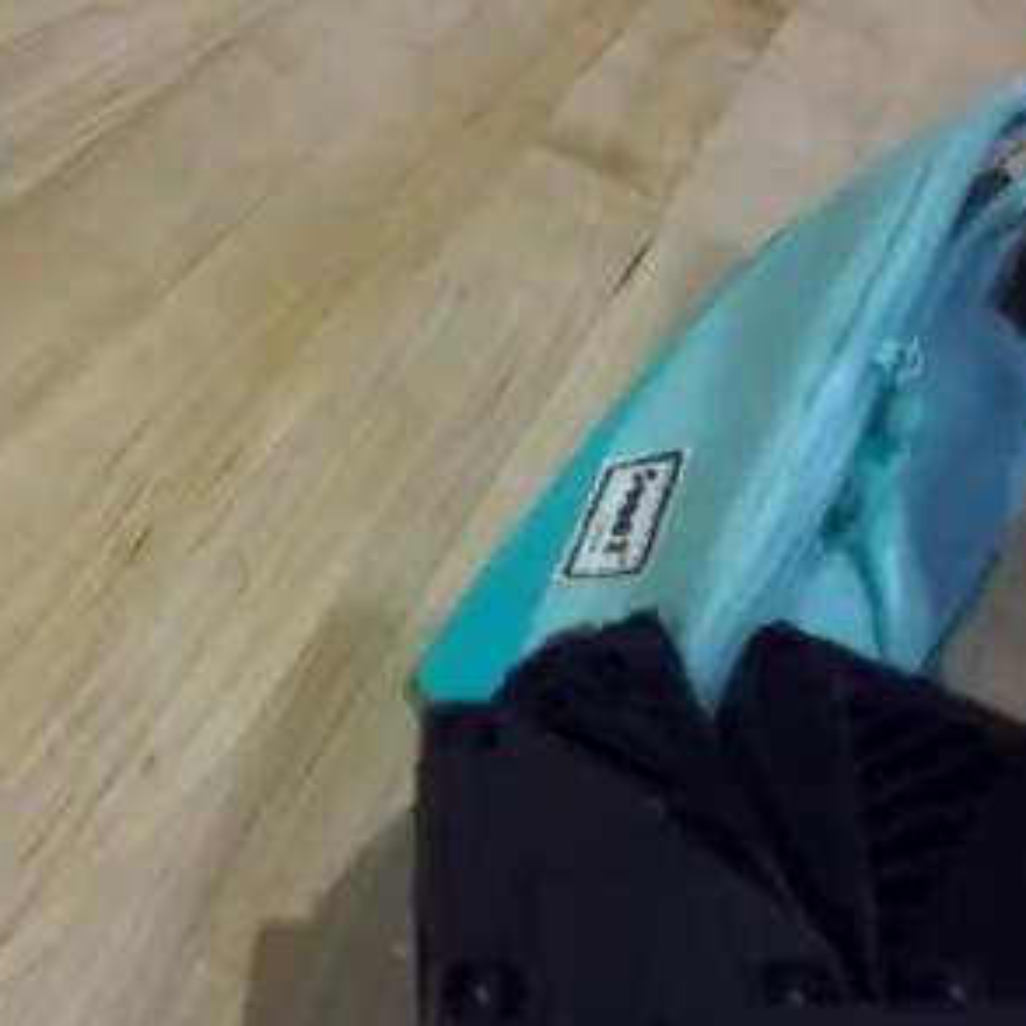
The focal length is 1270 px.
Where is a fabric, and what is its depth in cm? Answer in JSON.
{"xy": [800, 477], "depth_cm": 19.9}
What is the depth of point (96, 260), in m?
0.31
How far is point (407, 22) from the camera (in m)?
0.41
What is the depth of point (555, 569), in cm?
23.5
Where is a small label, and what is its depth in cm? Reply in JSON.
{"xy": [611, 548], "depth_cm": 22.5}
